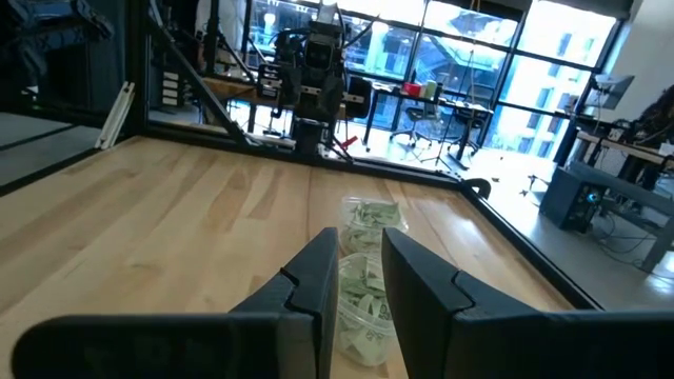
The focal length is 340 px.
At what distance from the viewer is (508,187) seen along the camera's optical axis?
402.6 centimetres

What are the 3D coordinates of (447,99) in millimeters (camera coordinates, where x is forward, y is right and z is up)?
(4078, 1340, 1053)

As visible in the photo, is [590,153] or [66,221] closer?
[66,221]

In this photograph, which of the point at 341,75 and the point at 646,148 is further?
the point at 646,148

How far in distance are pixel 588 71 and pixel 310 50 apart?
4.872 m

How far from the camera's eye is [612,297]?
2142 millimetres

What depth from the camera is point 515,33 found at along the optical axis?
12.962 feet

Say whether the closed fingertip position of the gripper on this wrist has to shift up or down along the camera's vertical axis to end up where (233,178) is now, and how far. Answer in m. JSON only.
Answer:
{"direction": "up", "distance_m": 0.035}

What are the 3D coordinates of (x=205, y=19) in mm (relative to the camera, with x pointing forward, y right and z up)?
(2053, -774, 1014)

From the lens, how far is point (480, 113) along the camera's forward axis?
4.157 metres

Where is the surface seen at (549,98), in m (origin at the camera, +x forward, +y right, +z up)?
(4.204, 2.652, 1.105)

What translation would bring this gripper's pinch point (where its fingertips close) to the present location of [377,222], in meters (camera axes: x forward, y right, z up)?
(0.322, 0.043, -0.025)

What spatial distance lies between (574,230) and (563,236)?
0.815 feet

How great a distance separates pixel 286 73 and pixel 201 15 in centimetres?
183.0

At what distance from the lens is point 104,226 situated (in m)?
0.396

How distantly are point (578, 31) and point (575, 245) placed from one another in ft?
8.988

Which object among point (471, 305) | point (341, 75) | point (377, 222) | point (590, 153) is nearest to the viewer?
point (471, 305)

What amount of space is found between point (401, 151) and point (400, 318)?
395.4 cm

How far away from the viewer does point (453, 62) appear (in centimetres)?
404.2

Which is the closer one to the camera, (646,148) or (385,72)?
(646,148)

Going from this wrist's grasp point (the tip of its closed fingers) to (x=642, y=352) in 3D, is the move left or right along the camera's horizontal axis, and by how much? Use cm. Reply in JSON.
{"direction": "right", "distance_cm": 2.2}

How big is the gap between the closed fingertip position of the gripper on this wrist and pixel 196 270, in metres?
0.302

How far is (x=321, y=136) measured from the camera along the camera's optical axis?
754 millimetres

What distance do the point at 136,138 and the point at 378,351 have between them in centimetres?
65.2

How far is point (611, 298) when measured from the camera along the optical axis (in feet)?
6.975

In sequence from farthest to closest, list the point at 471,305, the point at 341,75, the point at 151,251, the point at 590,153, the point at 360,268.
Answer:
the point at 590,153 > the point at 341,75 > the point at 151,251 > the point at 360,268 > the point at 471,305

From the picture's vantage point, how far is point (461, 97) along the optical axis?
416.3cm
